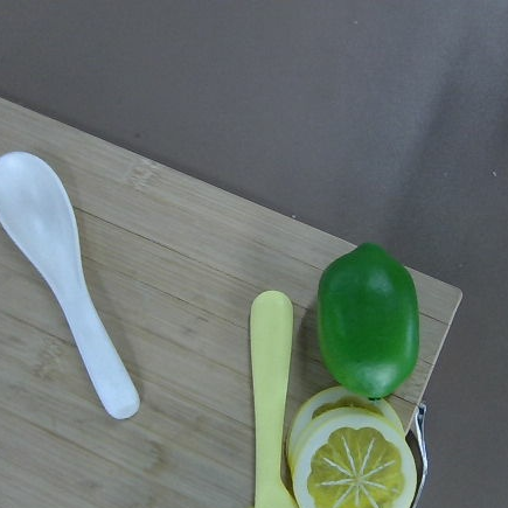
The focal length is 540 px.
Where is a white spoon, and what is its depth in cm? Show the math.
Position in the image: (28, 199)
Opposite edges: (5, 155), (138, 396)
Size in pixels = sqrt((138 - 5)**2 + (396 - 155)**2) = 275 px
Real size ~ 14.4 cm
Depth = focal length * real size / size in pixels = 540 * 14.4 / 275 = 28.3 cm
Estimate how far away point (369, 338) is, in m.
0.24
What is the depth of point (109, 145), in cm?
30.3
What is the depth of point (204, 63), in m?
0.33
